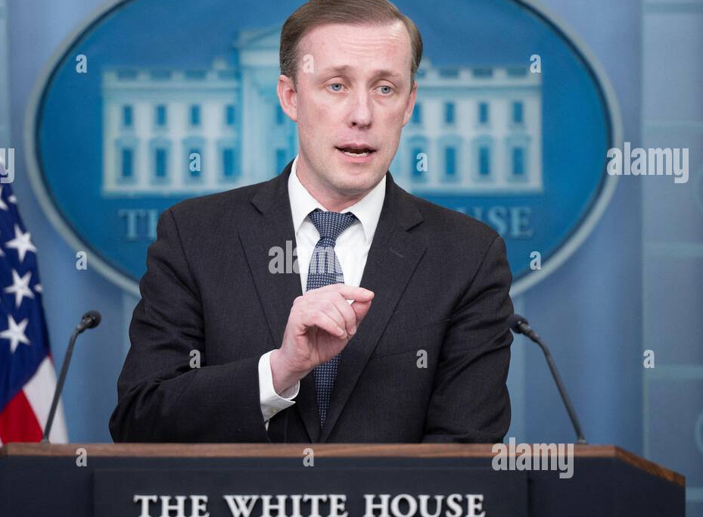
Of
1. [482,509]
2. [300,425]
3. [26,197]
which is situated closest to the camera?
[482,509]

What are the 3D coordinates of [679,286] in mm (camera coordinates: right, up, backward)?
(1423, -123, -4977)

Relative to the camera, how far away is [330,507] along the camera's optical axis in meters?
1.83

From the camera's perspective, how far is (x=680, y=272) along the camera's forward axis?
4.98 m

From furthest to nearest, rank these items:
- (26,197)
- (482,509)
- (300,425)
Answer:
(26,197)
(300,425)
(482,509)

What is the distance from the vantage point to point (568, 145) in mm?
4877

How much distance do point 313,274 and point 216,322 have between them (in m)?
0.24

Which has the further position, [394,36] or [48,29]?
[48,29]

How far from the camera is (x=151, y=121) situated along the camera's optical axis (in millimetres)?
4838

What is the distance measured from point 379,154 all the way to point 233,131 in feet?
7.87

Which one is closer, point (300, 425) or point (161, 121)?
point (300, 425)

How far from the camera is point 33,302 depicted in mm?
4376

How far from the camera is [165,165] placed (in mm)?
4845

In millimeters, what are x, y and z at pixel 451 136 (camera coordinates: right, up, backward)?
(428, 523, -4915)

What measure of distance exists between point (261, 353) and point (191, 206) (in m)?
0.48

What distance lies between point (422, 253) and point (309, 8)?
631 mm

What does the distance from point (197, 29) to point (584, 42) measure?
1653 mm

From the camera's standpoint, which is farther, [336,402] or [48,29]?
[48,29]

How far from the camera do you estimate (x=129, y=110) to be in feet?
15.8

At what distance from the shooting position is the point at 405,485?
1850 millimetres

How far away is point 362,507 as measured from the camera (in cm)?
184

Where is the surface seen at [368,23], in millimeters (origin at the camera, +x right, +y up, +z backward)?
(38, 520, -2538)

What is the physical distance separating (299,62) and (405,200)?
405 mm
